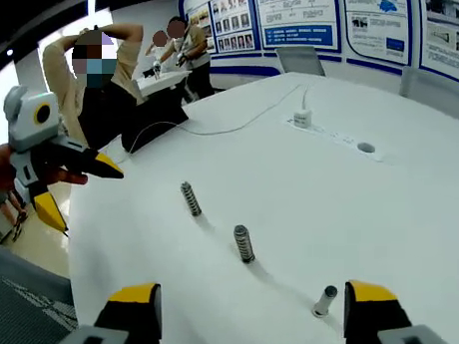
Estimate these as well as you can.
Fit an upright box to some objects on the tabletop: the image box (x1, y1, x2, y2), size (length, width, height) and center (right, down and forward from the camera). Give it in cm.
metal bolt: [312, 285, 337, 317], [1.3, 1.2, 5.7], [8.0, 11.7, 14.4] cm
metal spring: [233, 225, 255, 263], [1.2, 1.2, 5.7], [1.6, 8.2, 21.5] cm

